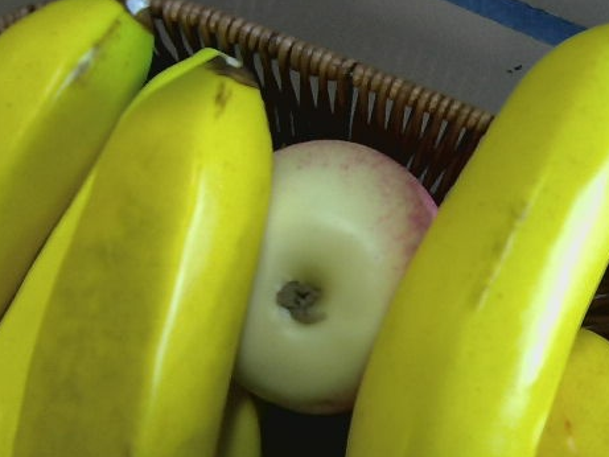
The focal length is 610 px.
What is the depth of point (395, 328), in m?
0.139
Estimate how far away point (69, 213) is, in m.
0.160
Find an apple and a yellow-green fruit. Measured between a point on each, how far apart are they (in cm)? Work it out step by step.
Apple: pixel (349, 218), depth ≈ 15.9 cm
Yellow-green fruit: pixel (123, 407), depth ≈ 12.5 cm
Difference across the image ≈ 5.8 cm
Depth difference = 15.9 - 12.5 = 3.4 cm
Straight-line distance = √(difference across the image² + depth difference²) = √(5.8² + 3.4²) = 6.7 cm
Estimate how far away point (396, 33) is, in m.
0.226
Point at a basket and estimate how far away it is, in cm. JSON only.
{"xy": [320, 94], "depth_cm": 19.4}
